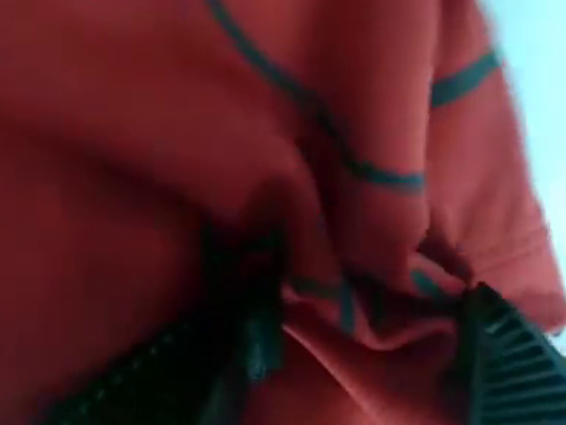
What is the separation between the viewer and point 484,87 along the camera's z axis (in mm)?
115

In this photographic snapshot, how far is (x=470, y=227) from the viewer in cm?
12.5

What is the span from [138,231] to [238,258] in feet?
0.06

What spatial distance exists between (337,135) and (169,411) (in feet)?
0.18

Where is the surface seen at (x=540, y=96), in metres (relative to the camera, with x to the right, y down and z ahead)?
(0.047, -0.021, 0.118)

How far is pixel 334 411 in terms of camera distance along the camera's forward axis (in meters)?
0.13

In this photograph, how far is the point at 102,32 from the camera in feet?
0.36

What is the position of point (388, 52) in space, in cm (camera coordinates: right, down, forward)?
(1.8, -2.7, 10.8)

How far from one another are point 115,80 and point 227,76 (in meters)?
0.02

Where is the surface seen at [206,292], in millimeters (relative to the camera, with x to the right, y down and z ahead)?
(-15, 15, 126)

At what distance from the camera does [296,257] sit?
12.4 centimetres

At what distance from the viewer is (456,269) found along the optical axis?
128 millimetres

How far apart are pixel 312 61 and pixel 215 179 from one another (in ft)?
0.09

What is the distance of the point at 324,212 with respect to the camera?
0.408 ft

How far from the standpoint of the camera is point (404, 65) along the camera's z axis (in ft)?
0.36

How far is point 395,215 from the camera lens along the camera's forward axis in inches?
4.67

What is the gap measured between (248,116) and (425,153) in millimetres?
33

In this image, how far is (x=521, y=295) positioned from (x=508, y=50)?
0.160 feet
